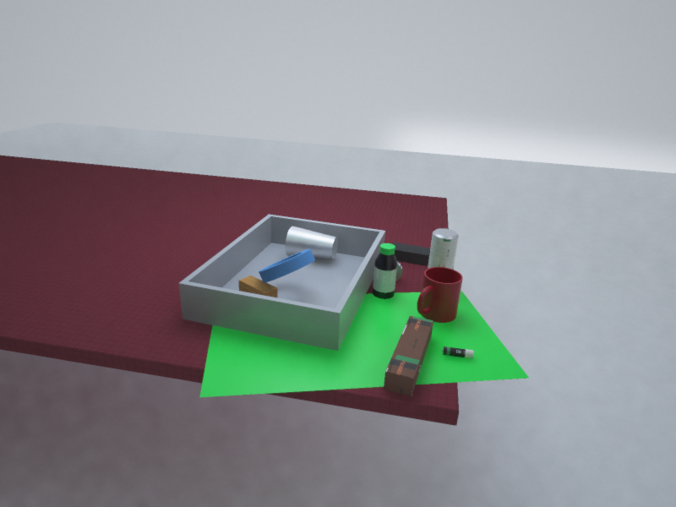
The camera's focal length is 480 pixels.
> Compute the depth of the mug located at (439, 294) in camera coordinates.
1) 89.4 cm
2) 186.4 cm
1) 89.4 cm
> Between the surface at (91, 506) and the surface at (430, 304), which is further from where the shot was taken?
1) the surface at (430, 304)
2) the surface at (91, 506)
2) the surface at (91, 506)
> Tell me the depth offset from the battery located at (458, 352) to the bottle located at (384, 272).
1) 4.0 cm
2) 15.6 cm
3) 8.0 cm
2) 15.6 cm
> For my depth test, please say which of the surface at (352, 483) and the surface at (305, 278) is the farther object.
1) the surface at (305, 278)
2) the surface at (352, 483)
2) the surface at (352, 483)
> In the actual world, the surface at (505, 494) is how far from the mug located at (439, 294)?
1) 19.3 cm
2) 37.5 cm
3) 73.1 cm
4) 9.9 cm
3) 73.1 cm
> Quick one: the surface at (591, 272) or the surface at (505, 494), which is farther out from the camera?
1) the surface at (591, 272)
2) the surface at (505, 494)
1) the surface at (591, 272)
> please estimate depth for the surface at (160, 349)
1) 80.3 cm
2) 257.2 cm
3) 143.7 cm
1) 80.3 cm
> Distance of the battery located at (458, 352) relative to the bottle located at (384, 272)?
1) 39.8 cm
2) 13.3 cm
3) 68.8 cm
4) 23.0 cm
4) 23.0 cm
